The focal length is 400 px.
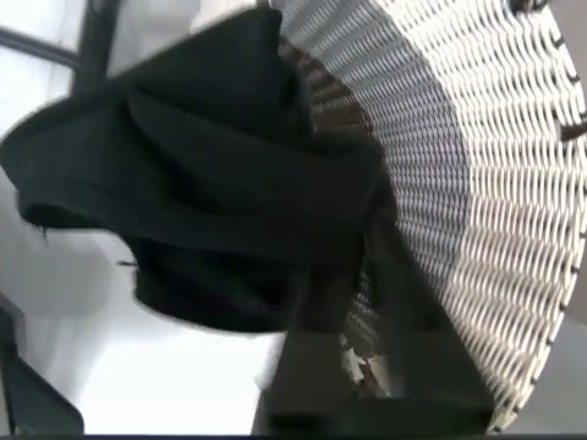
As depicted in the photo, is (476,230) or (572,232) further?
(476,230)

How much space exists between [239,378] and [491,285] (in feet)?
1.595

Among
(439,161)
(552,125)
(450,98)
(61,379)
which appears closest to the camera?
(552,125)

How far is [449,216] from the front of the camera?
20.24 inches

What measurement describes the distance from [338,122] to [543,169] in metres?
0.294

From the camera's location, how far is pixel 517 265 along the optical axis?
430mm

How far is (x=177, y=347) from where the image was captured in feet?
2.186

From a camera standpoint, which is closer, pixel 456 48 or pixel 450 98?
pixel 456 48

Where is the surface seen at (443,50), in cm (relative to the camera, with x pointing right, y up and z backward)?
(15.2, 17.3, -39.2)

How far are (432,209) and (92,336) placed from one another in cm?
52.4

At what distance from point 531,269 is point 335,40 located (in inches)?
13.54

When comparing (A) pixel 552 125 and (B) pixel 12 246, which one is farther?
(B) pixel 12 246

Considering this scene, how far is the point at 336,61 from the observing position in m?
0.502

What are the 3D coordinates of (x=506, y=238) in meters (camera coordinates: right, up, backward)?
(0.249, -0.022, -0.444)

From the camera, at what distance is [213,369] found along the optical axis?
27.77 inches

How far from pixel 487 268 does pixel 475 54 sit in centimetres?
24.5

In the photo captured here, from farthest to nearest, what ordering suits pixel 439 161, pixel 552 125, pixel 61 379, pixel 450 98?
pixel 61 379, pixel 439 161, pixel 450 98, pixel 552 125

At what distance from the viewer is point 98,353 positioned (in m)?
0.605

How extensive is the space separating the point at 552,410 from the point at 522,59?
1.035 m

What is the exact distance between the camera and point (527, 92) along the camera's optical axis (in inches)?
14.16

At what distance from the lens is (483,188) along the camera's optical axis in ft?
1.522

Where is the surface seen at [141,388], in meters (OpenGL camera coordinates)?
(-0.243, -0.269, -0.645)

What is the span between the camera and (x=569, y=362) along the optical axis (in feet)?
3.162
